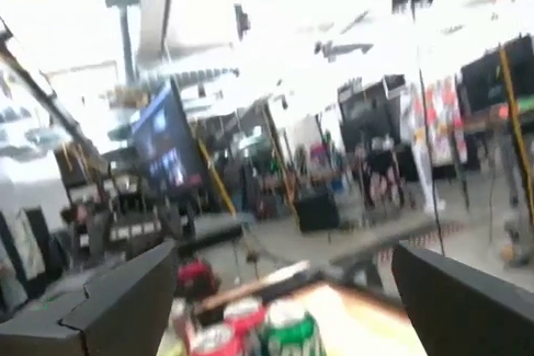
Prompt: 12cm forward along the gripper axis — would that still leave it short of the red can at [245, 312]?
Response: Yes

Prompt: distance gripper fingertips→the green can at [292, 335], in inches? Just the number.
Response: 12.2

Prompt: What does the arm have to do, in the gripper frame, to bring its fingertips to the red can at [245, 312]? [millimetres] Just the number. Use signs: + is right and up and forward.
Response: -26, -250, 281

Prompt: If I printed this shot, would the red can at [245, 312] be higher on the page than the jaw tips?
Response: No

